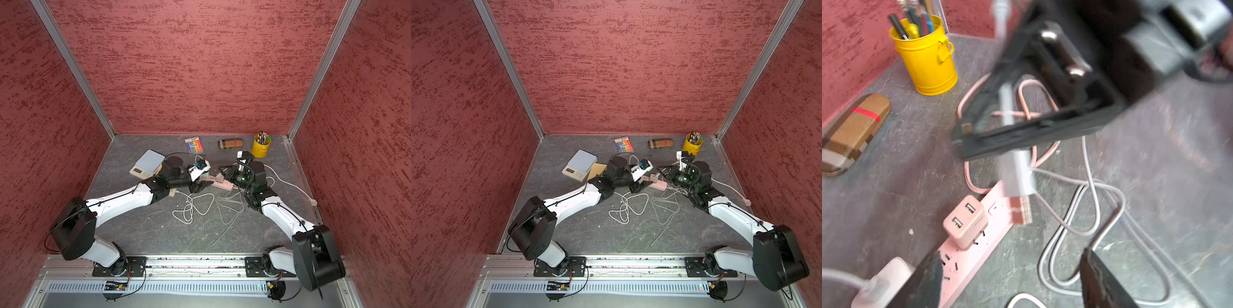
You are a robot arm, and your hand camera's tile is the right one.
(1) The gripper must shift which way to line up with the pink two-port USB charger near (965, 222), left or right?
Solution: left
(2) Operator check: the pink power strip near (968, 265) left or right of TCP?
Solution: left
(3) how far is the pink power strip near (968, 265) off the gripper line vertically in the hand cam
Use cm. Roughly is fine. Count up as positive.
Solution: -15
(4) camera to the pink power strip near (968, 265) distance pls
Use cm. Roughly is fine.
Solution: 25
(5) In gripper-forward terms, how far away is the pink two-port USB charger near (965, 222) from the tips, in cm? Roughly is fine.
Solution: 11
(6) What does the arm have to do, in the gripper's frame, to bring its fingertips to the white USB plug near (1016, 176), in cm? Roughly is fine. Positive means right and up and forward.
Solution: [0, 2, 3]
